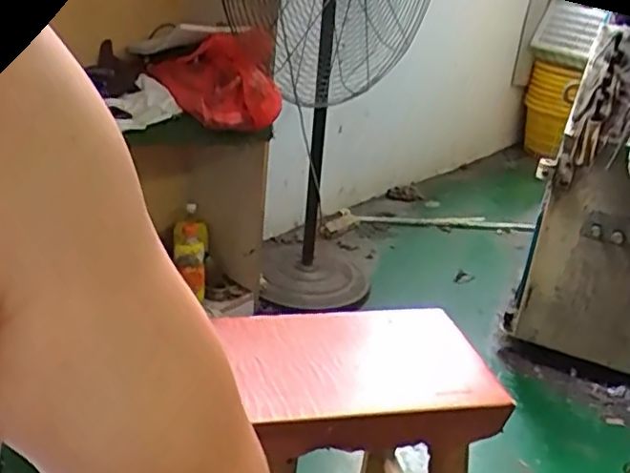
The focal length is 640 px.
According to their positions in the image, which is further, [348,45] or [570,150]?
[348,45]

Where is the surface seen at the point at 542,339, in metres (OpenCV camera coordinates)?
(0.668, 0.304, 1.892)

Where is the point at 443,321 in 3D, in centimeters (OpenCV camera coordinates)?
(19.1, 12.7, 95.7)

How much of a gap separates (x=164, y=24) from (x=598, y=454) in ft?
4.718

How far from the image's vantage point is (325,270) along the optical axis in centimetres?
212.8

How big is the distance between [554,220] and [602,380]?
46.5 centimetres

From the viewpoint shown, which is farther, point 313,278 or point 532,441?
point 313,278

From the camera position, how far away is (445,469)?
797 millimetres

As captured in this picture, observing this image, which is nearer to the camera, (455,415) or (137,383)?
(137,383)

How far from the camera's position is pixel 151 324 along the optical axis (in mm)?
269

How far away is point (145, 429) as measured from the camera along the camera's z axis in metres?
0.264

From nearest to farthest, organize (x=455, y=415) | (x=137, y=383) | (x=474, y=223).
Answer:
1. (x=137, y=383)
2. (x=455, y=415)
3. (x=474, y=223)

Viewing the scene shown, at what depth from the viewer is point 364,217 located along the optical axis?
279.9 centimetres

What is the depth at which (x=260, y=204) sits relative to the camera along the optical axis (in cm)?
180.6

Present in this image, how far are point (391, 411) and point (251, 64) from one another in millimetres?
1011

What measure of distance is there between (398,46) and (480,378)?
135.3 centimetres

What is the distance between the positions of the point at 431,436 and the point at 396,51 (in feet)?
4.762

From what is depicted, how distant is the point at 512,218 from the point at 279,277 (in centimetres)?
111.9

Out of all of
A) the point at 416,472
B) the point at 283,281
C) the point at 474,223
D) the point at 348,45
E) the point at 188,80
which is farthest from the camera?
the point at 474,223

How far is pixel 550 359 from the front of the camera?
72.97 inches

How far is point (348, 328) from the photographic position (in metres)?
0.923

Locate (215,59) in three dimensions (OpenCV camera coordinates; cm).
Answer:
(-23.0, -40.8, 148.6)

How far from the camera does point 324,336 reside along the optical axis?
0.899 m
